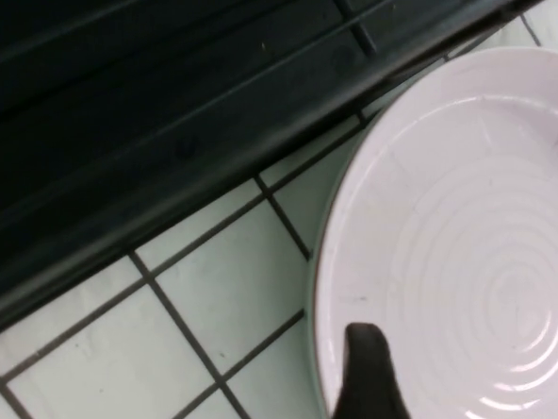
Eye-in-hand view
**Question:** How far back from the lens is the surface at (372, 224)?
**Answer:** 24.6 centimetres.

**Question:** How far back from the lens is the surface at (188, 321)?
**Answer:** 23.0 centimetres.

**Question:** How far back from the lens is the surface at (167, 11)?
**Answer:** 22.7 centimetres.

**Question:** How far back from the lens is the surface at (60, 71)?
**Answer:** 20.7 centimetres.

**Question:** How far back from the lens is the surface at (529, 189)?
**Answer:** 29.3 centimetres.

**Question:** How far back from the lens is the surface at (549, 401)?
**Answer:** 27.7 centimetres.

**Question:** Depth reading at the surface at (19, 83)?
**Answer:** 20.1 centimetres.

